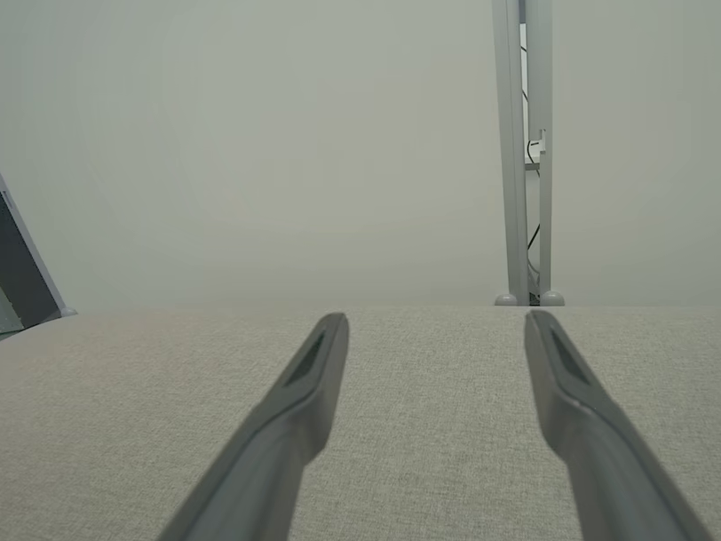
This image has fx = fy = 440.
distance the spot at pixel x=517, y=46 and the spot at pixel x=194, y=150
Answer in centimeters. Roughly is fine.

Approx. 55 cm.

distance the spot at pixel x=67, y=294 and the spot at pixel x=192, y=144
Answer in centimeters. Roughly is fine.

Approx. 51 cm.

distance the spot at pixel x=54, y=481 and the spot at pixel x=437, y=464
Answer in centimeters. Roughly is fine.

Approx. 25 cm.

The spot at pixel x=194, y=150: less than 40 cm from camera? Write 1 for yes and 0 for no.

0

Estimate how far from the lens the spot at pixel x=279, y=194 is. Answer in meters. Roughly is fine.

Approx. 0.78 m.

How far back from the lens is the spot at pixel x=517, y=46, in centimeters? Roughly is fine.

Approx. 58 cm.

